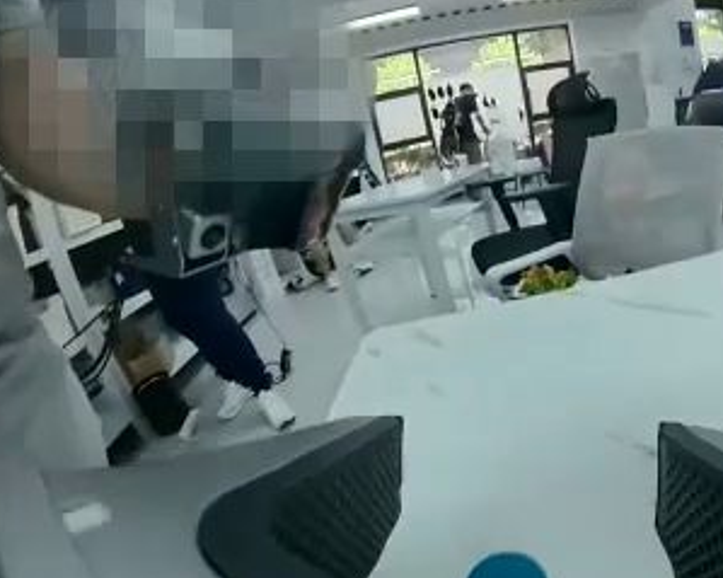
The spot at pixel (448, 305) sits 1.522 m from the camera.
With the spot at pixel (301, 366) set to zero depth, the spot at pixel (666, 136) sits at -1.594 m.
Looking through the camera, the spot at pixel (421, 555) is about 0.190 m away.
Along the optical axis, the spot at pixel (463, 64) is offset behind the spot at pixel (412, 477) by 4.413 m.
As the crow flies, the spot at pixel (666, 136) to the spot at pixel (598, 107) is 0.579 m.
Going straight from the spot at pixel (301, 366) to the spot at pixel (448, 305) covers 1.034 m.
